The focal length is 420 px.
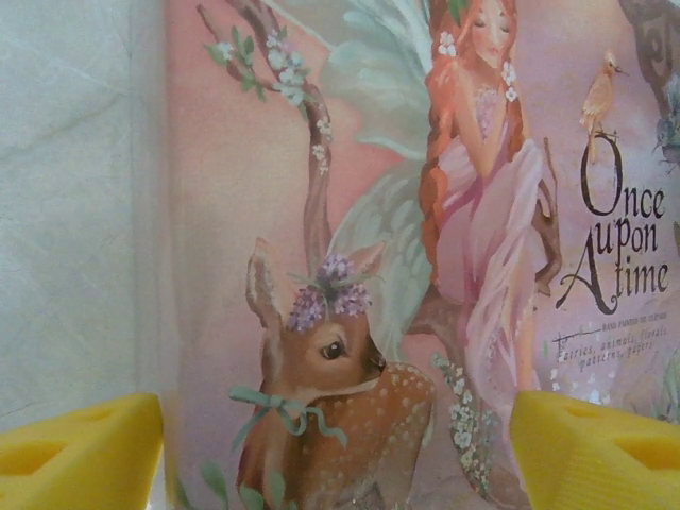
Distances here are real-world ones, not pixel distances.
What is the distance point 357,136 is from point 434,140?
2.2cm

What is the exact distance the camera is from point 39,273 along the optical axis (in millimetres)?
128

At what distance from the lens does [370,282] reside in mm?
86

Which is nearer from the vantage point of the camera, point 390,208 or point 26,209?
point 390,208

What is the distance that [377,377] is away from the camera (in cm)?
8.8

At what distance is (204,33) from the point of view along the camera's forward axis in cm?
6.7

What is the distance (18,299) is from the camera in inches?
4.92

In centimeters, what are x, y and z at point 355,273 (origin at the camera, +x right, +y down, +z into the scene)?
(0.4, 0.3, 8.4)

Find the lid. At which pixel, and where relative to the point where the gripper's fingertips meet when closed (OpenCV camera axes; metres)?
(234,159), offset (-0.018, -0.051, -0.023)

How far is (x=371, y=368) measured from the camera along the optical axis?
0.086 meters

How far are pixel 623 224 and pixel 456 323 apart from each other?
0.086m

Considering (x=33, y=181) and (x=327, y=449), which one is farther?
(x=33, y=181)

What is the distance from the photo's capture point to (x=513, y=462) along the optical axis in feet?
0.373

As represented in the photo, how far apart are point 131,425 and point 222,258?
0.040 metres

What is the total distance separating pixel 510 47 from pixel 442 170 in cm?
4.3

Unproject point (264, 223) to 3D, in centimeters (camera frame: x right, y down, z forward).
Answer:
(-1.2, -0.6, 7.3)

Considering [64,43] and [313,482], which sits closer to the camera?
[313,482]

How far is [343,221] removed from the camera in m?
0.081
